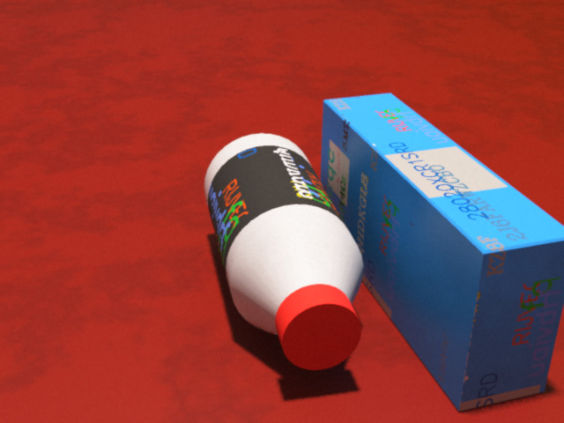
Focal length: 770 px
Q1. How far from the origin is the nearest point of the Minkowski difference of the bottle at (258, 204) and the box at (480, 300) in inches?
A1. roughly 0.2 inches

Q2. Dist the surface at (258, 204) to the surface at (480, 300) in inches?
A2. roughly 4.0 inches

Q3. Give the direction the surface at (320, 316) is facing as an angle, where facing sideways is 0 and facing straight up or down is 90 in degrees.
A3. roughly 0°

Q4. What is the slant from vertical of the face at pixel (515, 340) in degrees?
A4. roughly 0°

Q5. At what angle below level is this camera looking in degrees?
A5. roughly 28°

